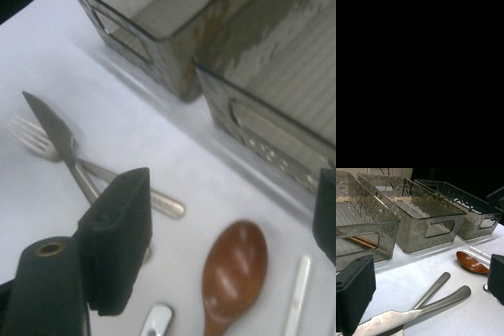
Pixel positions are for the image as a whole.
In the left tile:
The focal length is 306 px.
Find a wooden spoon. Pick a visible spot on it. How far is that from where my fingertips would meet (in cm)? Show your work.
Where the fingertips would meet: at (229, 186), depth ~ 11.2 cm
Wooden spoon: at (231, 274), depth ~ 19.9 cm
Forward = object depth - fingertip depth = 19.9 - 11.2 = 8.7 cm
Right of the fingertips ~ 0.8 cm
Down from the fingertips ~ 6.4 cm
Straight-line distance = sqrt(forward**2 + right**2 + down**2) = sqrt(8.7**2 + 0.8**2 + 6.4**2) = 10.8 cm
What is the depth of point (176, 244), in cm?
23.1
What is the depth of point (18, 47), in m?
0.375
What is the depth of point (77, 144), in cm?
29.1
